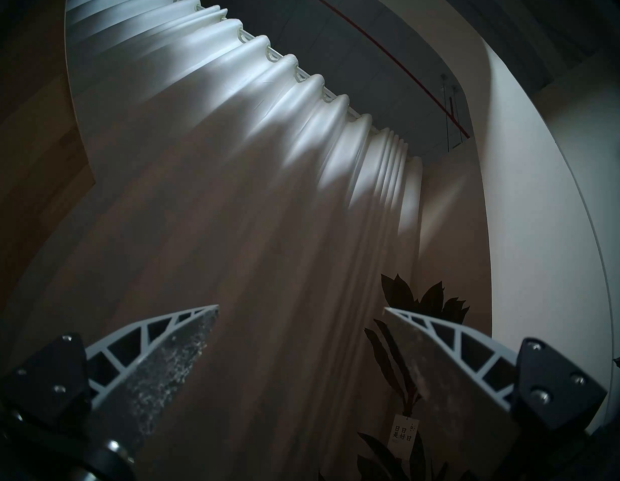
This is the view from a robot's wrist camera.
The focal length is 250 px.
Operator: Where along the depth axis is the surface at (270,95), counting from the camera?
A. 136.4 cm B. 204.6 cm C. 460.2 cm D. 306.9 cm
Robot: A. 136.4 cm
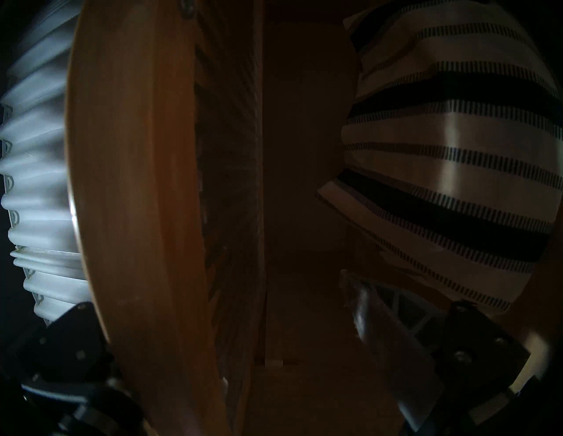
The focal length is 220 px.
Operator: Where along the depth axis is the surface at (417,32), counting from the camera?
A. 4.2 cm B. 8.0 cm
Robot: B. 8.0 cm
